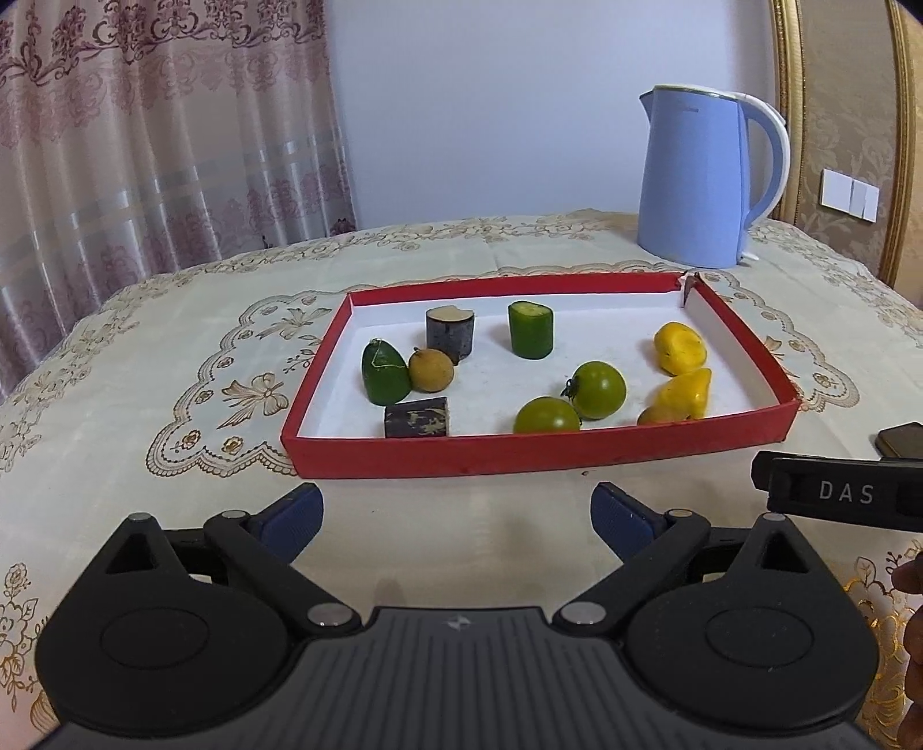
Compared with the blue kettle, does the dark stump have more room between it and the photo's bottom edge?

no

Cutting the photo along a vertical line between the green wedge and the green cylinder at (531,329), which half, left or right, would the green wedge end up in?

left

Suppose wrapping paper unrolled sideways across the frame reached the dark block at (417,419) first and the blue kettle second. Which edge, right or left, did it start at?

left

If this photo were mirrored left-to-right, would the blue kettle appear on the right or left of the dark block at (417,419)?

left

If you stuck a marker halfway between the green cylinder at (531,329) and the green wedge, which side of the marker would the green wedge be on, right or left?

left

